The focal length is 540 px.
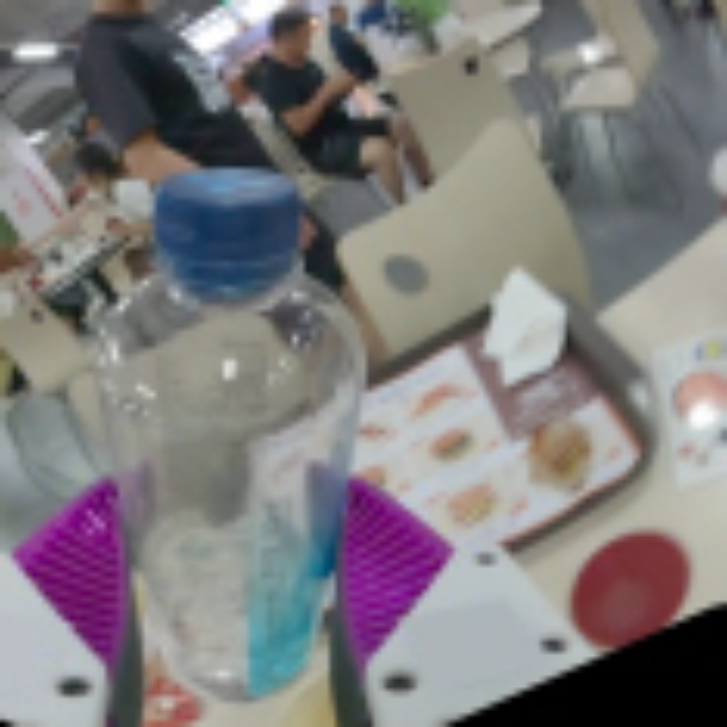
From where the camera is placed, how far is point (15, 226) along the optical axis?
5.641 metres

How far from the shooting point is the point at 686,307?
1.496 feet

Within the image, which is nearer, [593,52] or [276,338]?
[276,338]

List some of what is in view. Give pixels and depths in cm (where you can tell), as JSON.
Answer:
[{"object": "bottle", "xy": [220, 388], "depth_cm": 8.2}, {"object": "tray", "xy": [562, 450], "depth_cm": 42.5}, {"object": "small red dish", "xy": [636, 580], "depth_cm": 31.0}, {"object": "dark jacket", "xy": [139, 77]}, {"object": "blue cap", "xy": [226, 214], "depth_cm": 7.6}]

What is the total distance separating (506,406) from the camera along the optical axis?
49.3 cm

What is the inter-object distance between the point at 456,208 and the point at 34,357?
6.356 ft

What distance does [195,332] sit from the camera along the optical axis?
0.275ft

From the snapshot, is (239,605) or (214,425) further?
(239,605)

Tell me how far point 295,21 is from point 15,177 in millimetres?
5265

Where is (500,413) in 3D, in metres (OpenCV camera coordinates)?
(0.127, 0.048, 0.490)

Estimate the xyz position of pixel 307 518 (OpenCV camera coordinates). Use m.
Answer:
(-0.009, 0.030, 0.100)

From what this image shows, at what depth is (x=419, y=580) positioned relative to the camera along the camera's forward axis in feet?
0.322

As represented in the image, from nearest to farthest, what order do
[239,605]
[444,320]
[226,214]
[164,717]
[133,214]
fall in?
1. [226,214]
2. [239,605]
3. [164,717]
4. [444,320]
5. [133,214]

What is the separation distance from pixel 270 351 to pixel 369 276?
0.611 m

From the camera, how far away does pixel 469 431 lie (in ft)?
1.618

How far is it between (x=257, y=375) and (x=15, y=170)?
7.310m

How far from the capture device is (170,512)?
0.299 ft

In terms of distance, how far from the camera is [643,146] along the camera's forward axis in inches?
90.90
